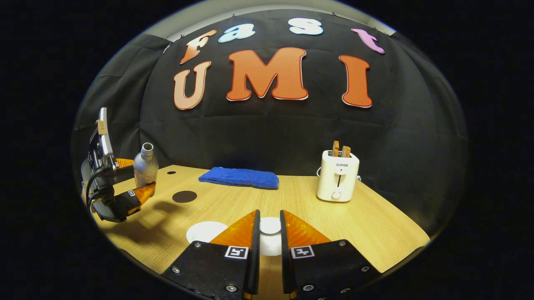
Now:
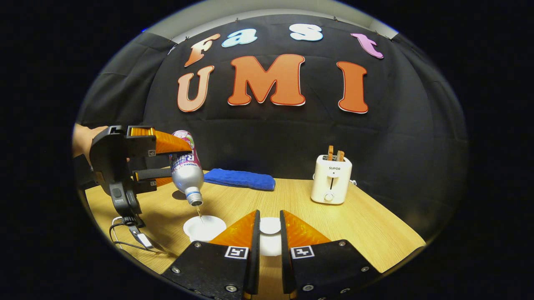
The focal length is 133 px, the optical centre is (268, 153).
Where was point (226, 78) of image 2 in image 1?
[224, 73]
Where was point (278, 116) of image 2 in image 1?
[279, 111]
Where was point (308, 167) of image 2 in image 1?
[312, 163]
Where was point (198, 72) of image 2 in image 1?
[195, 69]
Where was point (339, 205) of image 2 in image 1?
[346, 203]
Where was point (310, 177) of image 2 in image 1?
[315, 174]
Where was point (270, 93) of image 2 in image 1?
[271, 87]
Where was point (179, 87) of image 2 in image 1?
[175, 84]
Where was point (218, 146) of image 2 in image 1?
[218, 143]
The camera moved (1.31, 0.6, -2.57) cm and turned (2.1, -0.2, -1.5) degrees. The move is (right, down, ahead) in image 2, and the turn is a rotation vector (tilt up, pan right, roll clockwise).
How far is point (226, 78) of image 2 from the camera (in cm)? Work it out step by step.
Same point in image 1: (224, 73)
Lens distortion: too large to triangulate
Depth by eye ~ 60.1 cm
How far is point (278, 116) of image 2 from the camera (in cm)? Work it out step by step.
Same point in image 1: (279, 111)
Lens distortion: too large to triangulate
Depth by eye ~ 61.3 cm
